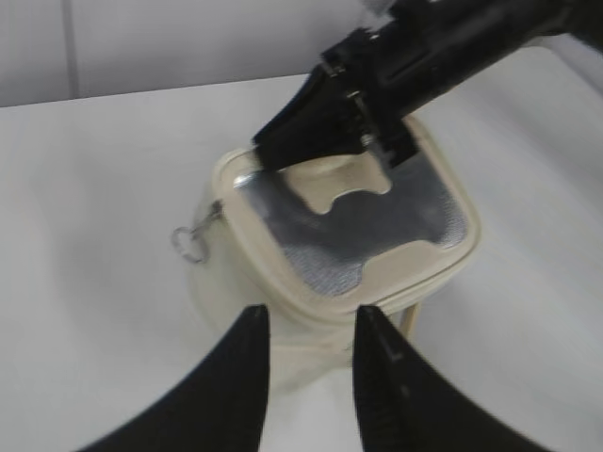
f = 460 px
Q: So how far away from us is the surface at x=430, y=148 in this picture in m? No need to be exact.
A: 0.38
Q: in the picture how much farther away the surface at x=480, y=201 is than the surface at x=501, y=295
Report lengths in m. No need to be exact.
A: 0.08
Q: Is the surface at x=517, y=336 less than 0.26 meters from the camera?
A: No.
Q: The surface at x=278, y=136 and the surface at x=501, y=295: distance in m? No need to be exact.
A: 0.32
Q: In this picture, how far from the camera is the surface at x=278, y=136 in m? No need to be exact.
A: 0.31
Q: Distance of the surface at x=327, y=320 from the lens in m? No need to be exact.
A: 0.27
